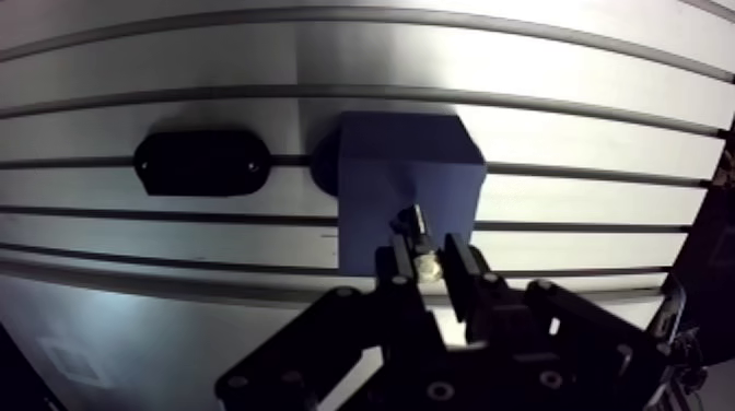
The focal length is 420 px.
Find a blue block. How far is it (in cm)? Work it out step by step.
Position in the image: (411, 162)
Opposite edges: (339, 194), (478, 194)
Size in pixels = 478 - 339 = 139 px
Real size ≈ 7.2 cm
Distance = focal length * real size / size in pixels = 420 * 7.2 / 139 = 21.8 cm
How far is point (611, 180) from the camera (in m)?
0.284
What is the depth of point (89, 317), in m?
0.376
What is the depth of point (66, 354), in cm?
42.6
